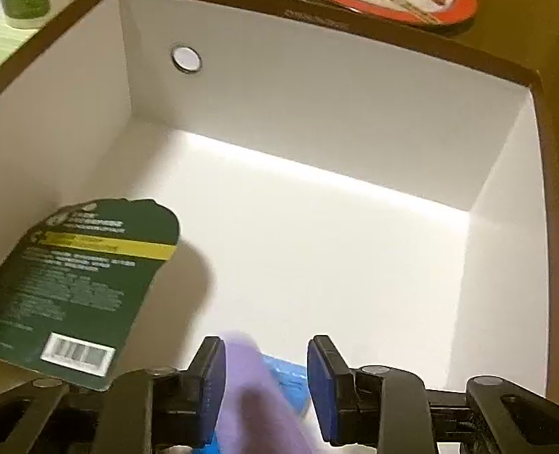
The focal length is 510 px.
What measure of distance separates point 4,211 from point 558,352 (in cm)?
24.9

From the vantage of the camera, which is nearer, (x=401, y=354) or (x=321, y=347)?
(x=321, y=347)

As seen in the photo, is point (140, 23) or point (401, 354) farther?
point (140, 23)

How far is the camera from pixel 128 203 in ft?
0.86

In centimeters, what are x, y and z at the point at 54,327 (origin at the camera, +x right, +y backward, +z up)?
(-9.9, -21.0, -4.5)

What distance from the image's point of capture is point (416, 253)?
300 millimetres

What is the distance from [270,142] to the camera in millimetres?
326

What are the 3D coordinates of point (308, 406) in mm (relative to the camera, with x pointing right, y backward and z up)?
(14, -237, -86)

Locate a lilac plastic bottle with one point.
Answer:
(262, 416)

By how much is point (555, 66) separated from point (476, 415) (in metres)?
0.54

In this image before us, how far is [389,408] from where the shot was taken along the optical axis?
0.08 meters

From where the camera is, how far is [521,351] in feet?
0.56

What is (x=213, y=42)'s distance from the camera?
28.2 cm

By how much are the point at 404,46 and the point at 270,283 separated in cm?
14.5

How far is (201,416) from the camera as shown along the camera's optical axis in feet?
0.31

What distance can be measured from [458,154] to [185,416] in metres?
0.24

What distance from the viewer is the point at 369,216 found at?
1.026 ft

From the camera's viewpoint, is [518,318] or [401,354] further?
[401,354]
